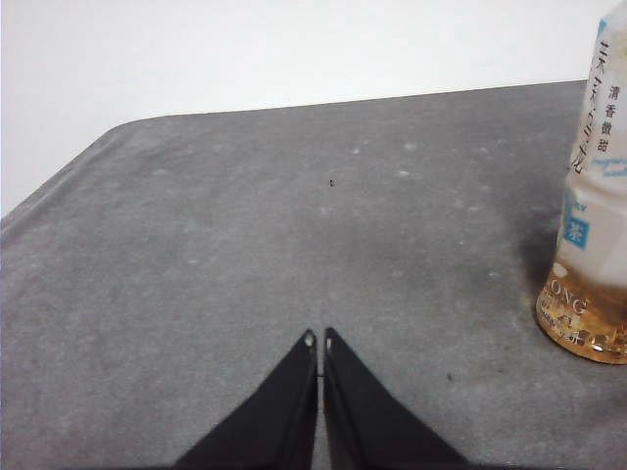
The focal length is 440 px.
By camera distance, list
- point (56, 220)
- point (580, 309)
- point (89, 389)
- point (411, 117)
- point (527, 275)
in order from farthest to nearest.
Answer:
1. point (411, 117)
2. point (56, 220)
3. point (527, 275)
4. point (89, 389)
5. point (580, 309)

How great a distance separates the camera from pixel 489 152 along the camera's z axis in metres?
0.483

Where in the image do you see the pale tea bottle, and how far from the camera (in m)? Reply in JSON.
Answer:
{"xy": [593, 216], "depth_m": 0.208}

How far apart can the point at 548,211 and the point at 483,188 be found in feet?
0.208

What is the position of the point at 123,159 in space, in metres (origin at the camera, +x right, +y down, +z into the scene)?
(-0.256, -0.100, 0.581)

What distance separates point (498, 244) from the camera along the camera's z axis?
0.346 metres

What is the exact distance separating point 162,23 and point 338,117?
27.9 cm

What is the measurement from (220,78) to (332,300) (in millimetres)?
477

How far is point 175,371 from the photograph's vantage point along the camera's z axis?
0.272 meters

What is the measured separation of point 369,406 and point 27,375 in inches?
11.16

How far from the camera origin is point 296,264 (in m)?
0.350

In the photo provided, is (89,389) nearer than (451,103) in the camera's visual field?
Yes

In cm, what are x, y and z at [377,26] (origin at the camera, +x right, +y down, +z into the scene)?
(7.9, -29.2, 62.4)

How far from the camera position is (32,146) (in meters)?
0.723

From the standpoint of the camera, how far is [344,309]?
0.989 feet

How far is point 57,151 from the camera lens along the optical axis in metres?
0.728

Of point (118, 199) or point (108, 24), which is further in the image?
point (108, 24)

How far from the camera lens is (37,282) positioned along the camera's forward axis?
1.194 ft
